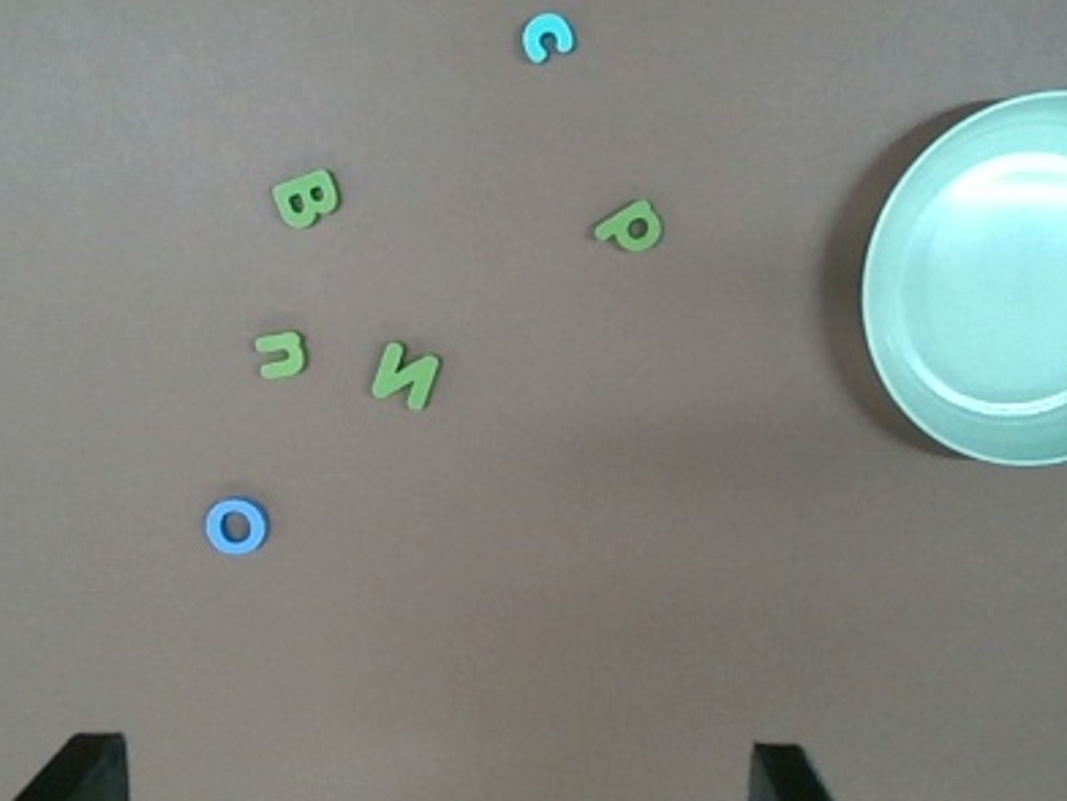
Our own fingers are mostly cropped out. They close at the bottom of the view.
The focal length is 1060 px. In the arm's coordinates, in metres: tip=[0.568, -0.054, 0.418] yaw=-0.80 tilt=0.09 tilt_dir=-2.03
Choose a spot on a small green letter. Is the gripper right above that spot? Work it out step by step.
Small green letter: at (308, 194)
Going straight down, the gripper lands at: (463, 376)
Error right in the image ≈ -0.079 m
Error up in the image ≈ 0.100 m
Image right, in the arm's axes = (cos(yaw), sin(yaw)) = (cos(-0.80), sin(-0.80)) = (0.697, -0.717)
Image up, in the arm's axes = (-sin(yaw), cos(yaw)) = (0.717, 0.697)
Move = error right × image right + error up × image up = -0.079 × (0.697, -0.717) + 0.100 × (0.717, 0.697) = (0.017, 0.126) m
Target = tip + move = (0.568, -0.054) + (0.017, 0.126) = (0.585, 0.072) m
Distance to move = √(0.017² + 0.126²) = 0.127 m
Lined up (within 0.02 m)? 0.127 ≥ 0.02, so no
